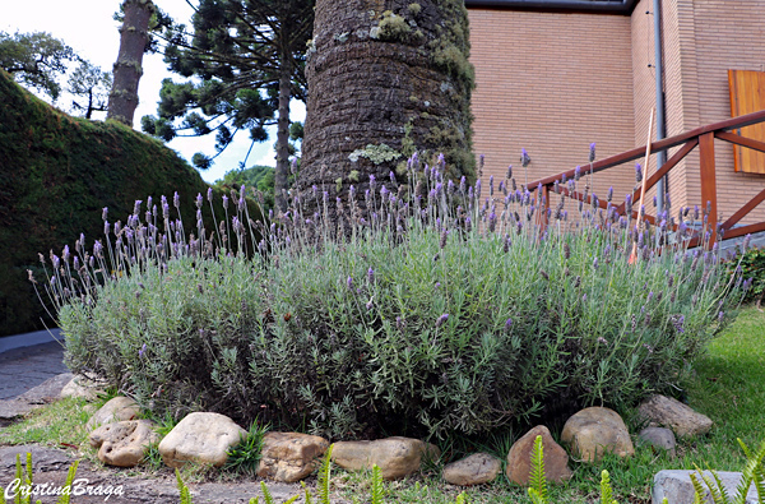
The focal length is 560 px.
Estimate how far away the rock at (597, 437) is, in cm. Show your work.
Edge pixels: (560, 438), (631, 438)
True size: about 32.4 cm
Size in the image = 631 - 560 = 71 px
Depth = focal length * true size / size in the image = 560 * 32.4 / 71 = 255.5 cm
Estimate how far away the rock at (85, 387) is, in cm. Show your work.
Edge pixels: (60, 390), (106, 394)
True size: about 32.5 cm
Size in the image = sqrt((106 - 60)^2 + (394 - 390)^2) = 46 px
Depth = focal length * true size / size in the image = 560 * 32.5 / 46 = 395.7 cm
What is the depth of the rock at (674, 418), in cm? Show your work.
Edge pixels: (640, 404), (709, 430)
True size: about 38.8 cm
Size in the image = sqrt((709 - 640)^2 + (430 - 404)^2) = 74 px
Depth = focal length * true size / size in the image = 560 * 38.8 / 74 = 293.6 cm
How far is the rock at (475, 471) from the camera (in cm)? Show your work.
Edge pixels: (442, 473), (501, 465)
True size: about 26.7 cm
Size in the image = sqrt((501 - 442)^2 + (473 - 465)^2) = 60 px
Depth = focal length * true size / size in the image = 560 * 26.7 / 60 = 249.2 cm
